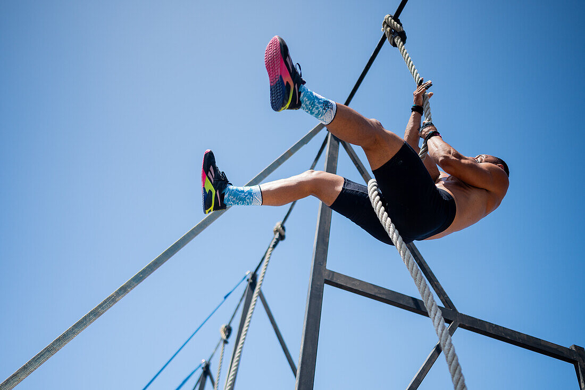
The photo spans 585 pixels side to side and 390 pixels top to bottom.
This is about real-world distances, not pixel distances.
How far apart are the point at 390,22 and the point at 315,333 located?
85.5 inches

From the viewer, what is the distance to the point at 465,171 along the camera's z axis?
2.29m

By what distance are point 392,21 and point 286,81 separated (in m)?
1.54

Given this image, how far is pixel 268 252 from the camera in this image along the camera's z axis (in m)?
3.96

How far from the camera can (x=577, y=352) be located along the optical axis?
10.7ft

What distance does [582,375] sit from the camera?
320cm

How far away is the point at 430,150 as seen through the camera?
2.41 metres

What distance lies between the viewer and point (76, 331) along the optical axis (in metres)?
2.10

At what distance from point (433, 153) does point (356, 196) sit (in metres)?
0.48

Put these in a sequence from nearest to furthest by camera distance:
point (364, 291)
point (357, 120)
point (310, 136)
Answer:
point (357, 120)
point (364, 291)
point (310, 136)

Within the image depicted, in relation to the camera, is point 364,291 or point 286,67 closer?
point 286,67

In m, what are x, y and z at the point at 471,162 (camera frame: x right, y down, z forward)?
(0.94, -0.17, 2.31)

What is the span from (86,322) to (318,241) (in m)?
1.37

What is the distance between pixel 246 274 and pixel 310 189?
2394mm

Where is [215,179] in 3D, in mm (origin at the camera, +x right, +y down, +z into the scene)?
(-402, -82, 2305)

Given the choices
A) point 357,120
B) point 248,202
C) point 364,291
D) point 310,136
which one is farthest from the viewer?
point 310,136

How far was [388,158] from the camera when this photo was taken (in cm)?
198

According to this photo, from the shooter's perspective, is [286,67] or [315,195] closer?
[286,67]

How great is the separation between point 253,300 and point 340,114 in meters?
2.14

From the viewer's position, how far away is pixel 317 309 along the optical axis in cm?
252

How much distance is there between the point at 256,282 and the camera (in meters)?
4.37

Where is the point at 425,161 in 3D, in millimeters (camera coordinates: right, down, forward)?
(833, -211, 2754)

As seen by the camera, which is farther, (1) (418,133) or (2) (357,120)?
(1) (418,133)
